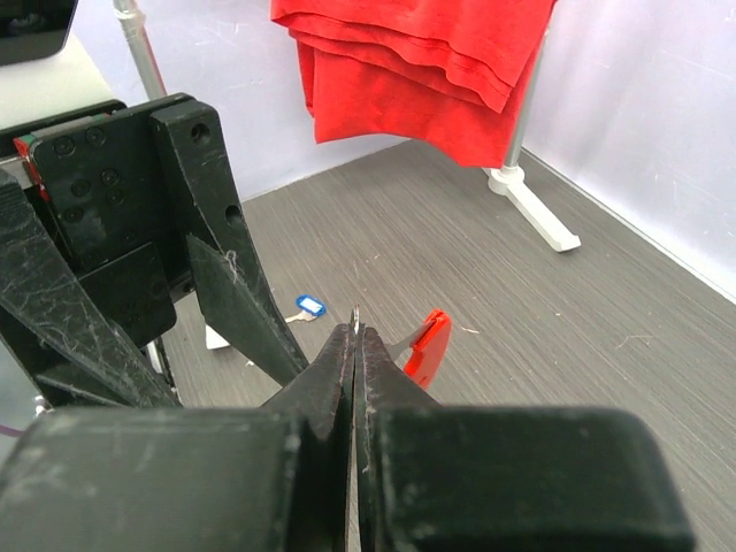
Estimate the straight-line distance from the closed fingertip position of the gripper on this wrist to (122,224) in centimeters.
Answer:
9.7

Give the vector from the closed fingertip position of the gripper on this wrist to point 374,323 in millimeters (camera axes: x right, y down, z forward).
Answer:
(19, 40, 471)

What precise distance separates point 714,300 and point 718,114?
241 mm

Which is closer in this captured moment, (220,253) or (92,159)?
(92,159)

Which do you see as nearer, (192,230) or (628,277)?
(192,230)

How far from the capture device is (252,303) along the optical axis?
0.175 meters

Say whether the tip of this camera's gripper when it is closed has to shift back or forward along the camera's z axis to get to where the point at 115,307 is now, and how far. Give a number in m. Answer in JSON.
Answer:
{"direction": "forward", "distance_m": 0.030}

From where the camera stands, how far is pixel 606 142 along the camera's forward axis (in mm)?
705

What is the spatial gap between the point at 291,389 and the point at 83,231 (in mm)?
112

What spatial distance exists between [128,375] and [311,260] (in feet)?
1.860

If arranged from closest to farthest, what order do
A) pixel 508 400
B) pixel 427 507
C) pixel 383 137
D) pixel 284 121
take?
pixel 427 507 < pixel 508 400 < pixel 284 121 < pixel 383 137

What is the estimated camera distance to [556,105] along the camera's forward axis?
30.19 inches

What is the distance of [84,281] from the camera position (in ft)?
0.536

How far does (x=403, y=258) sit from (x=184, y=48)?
44.9cm

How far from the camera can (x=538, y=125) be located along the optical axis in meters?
0.825

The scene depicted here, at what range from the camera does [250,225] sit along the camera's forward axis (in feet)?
2.510

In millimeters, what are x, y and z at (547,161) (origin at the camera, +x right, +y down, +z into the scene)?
(344, -221, 831)

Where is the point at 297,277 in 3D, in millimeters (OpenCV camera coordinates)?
(-98, -5, 684)

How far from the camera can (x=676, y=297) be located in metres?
0.612

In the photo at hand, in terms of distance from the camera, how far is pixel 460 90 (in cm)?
54.4

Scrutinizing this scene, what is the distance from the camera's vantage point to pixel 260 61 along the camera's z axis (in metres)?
0.720

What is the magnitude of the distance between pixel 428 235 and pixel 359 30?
31.2cm

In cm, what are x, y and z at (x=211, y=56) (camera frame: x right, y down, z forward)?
(-23.0, -34.2, 68.3)

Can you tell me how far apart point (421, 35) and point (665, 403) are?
50.5 cm

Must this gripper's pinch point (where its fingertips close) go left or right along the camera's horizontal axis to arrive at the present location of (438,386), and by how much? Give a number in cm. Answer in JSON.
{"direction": "right", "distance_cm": 9.6}

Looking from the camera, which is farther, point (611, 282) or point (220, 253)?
point (611, 282)

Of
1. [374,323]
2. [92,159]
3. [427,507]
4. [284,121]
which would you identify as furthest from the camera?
[284,121]
